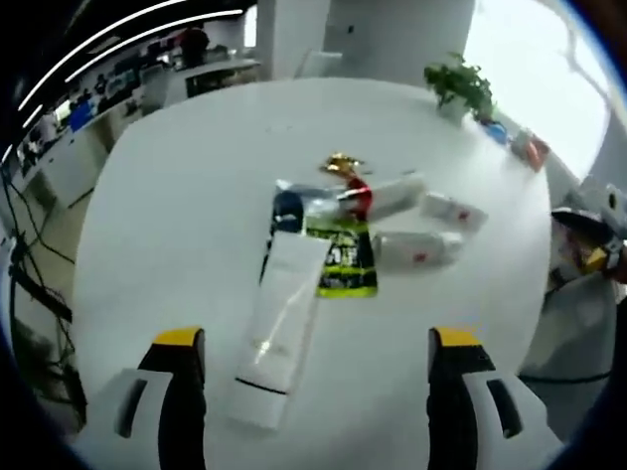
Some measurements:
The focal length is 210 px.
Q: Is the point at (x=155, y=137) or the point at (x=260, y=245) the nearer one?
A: the point at (x=260, y=245)
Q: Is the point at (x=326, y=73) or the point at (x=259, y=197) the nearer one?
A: the point at (x=259, y=197)
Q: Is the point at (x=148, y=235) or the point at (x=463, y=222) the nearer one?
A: the point at (x=148, y=235)
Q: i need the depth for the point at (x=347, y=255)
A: 0.225 m
